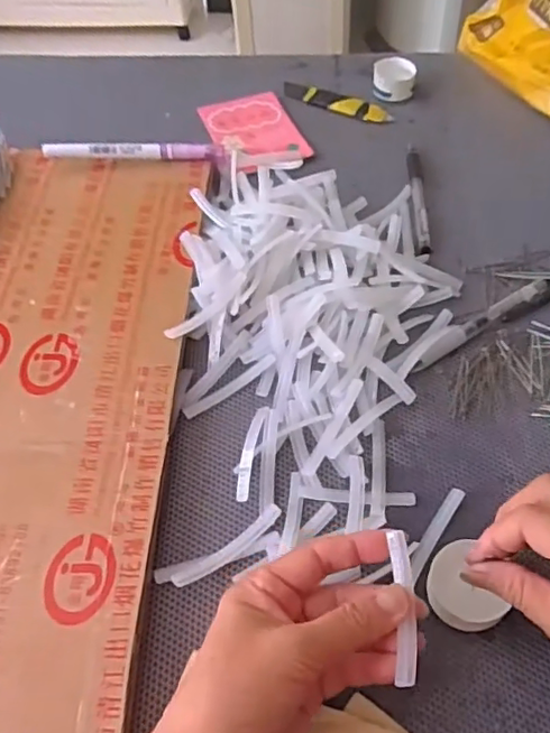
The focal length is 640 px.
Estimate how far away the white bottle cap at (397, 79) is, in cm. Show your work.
Edges: (394, 55), (394, 103)
True size across the view ≈ 4.4 cm
Size in the image = 103 - 55 = 48 px
Distance from the camera = focal length · true size / size in the image = 640 · 4.4 / 48 = 58.7 cm
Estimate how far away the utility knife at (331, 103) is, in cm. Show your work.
Edges: (284, 88), (392, 119)
True size across the view ≈ 10.1 cm
Size in the image = √((392 - 284)² + (119 - 88)²) = 112 px
Distance from the camera = focal length · true size / size in the image = 640 · 10.1 / 112 = 57.7 cm
